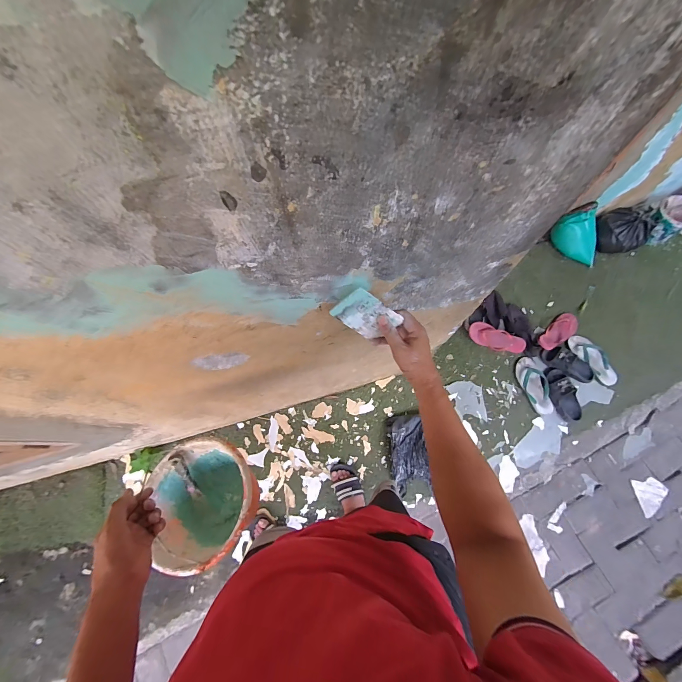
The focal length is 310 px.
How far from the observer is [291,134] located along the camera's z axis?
24.6 centimetres

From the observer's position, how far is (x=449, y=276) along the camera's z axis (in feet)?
1.910

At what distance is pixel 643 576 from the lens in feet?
3.949

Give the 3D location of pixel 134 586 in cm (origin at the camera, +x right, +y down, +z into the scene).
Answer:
(-27.6, 32.9, 41.2)

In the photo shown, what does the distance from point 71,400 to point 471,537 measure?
76.5cm

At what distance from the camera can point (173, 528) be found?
700mm

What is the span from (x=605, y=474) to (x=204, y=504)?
155.8cm

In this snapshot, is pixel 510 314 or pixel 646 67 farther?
pixel 510 314

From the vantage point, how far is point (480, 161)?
329mm

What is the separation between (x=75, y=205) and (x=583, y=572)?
1.829 meters

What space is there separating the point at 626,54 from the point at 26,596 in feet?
7.739

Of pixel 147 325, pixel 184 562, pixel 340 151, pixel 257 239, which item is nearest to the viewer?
pixel 340 151

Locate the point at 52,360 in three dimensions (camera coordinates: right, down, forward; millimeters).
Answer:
(-439, 30, 469)

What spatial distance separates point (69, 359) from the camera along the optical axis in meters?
0.477

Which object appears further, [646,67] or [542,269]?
[542,269]

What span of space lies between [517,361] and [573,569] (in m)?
0.832

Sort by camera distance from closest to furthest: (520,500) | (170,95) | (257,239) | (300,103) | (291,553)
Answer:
1. (170,95)
2. (300,103)
3. (257,239)
4. (291,553)
5. (520,500)

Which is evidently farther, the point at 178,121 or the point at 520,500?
the point at 520,500

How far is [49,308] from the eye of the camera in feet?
1.154

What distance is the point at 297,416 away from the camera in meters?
1.380

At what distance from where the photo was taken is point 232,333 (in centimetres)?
54.4

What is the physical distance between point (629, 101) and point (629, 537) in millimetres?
1637

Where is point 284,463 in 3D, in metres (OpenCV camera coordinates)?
(-0.244, 0.531, 1.341)
